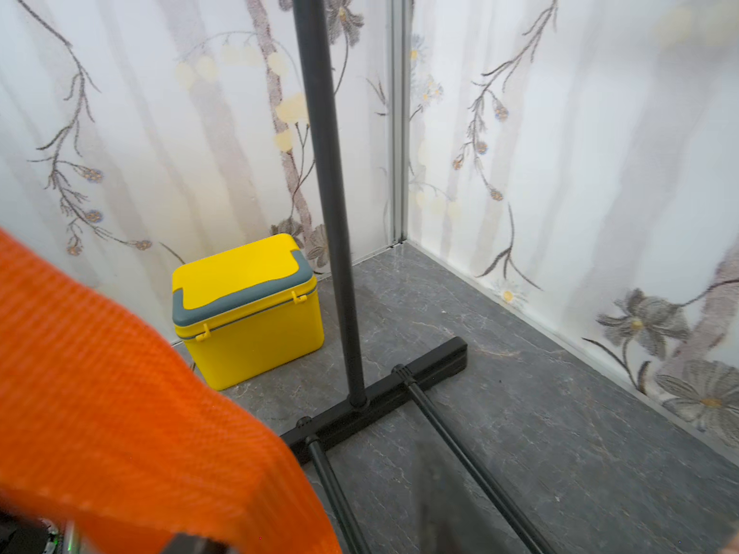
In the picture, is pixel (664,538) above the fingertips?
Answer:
no
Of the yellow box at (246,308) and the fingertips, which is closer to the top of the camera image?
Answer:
the yellow box at (246,308)
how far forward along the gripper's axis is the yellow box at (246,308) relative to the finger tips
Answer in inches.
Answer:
13.5
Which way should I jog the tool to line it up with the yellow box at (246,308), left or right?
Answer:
left
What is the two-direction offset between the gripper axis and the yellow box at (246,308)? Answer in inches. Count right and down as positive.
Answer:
-4.9, 6.3
